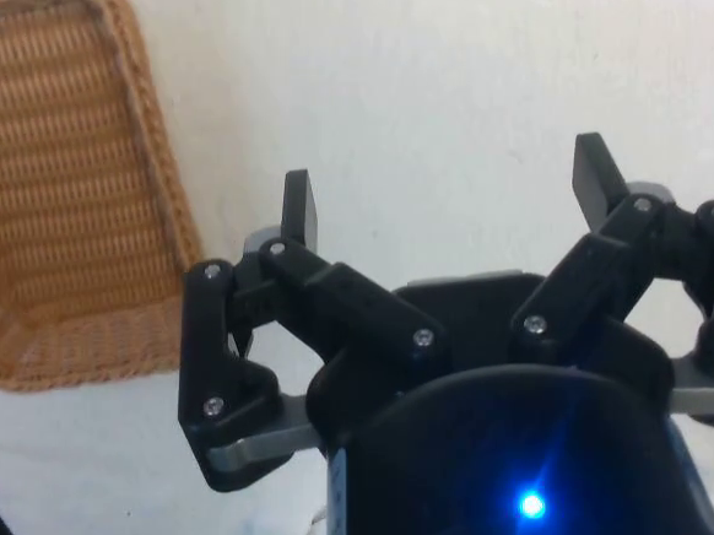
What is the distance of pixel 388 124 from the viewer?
546 millimetres

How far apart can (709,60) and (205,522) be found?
25.33 inches

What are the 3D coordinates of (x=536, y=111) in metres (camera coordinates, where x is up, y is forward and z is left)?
(0.115, 0.554, -0.132)

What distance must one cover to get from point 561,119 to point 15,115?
15.10 inches

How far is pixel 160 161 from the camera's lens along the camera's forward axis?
0.473 meters

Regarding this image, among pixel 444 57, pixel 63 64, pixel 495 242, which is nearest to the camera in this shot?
pixel 63 64

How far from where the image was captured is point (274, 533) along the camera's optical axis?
823mm

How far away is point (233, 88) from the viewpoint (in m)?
0.518

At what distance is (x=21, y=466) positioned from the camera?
71.7 centimetres

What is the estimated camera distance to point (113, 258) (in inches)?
22.48

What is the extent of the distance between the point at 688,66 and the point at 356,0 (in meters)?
0.250

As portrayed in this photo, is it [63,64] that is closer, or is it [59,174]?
[63,64]

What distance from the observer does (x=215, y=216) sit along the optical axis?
57.5 cm

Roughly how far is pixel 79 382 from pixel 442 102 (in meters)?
0.347

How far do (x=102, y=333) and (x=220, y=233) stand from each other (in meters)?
0.125

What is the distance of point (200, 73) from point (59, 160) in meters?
0.115

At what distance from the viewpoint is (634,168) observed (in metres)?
0.594

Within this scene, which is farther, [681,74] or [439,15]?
[681,74]

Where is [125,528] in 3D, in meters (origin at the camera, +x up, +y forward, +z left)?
(-0.276, 0.789, 0.244)

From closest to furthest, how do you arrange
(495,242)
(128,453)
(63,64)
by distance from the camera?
(63,64) → (495,242) → (128,453)

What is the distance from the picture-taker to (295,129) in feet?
1.774

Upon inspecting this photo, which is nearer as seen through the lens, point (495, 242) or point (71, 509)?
point (495, 242)

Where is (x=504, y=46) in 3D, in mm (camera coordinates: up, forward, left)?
(154, 523, -102)
